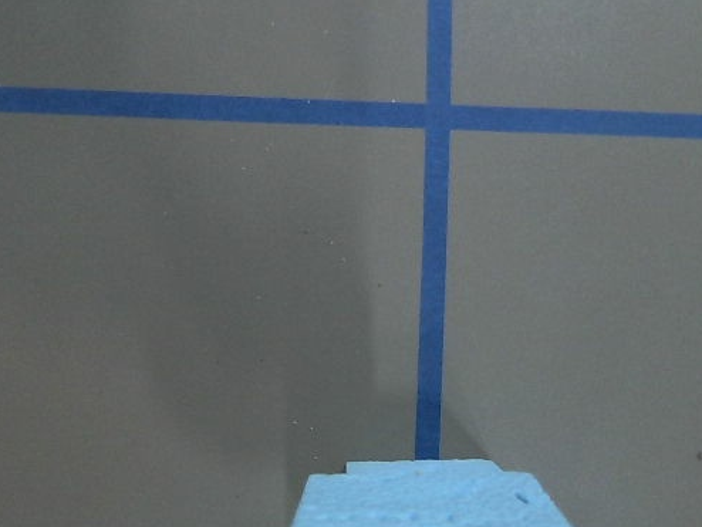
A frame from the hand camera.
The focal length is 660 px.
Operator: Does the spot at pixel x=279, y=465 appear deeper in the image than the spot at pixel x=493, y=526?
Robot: yes
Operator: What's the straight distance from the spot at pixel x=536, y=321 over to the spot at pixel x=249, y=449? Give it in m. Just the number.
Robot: 0.127
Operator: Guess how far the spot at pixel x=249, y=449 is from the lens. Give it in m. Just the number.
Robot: 0.263
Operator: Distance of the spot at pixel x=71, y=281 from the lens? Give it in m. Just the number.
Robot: 0.264
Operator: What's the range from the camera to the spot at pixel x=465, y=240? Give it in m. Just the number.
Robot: 0.265
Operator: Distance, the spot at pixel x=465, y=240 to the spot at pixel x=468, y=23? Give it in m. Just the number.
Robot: 0.087
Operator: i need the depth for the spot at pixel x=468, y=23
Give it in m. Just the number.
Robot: 0.266
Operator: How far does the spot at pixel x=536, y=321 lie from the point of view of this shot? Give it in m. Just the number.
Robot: 0.265
